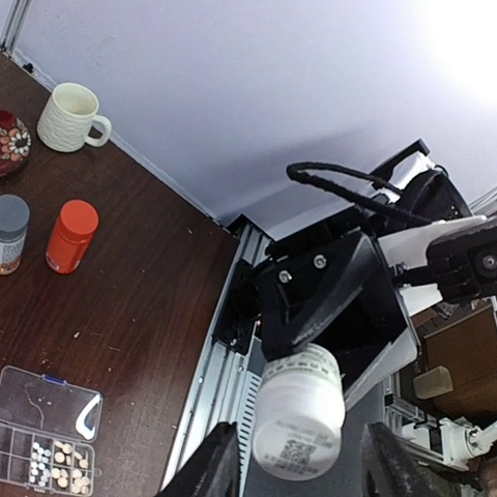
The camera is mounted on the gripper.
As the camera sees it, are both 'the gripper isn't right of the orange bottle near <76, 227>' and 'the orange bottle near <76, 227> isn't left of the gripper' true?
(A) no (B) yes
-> (A) no
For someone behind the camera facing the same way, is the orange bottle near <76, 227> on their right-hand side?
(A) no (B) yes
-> (A) no
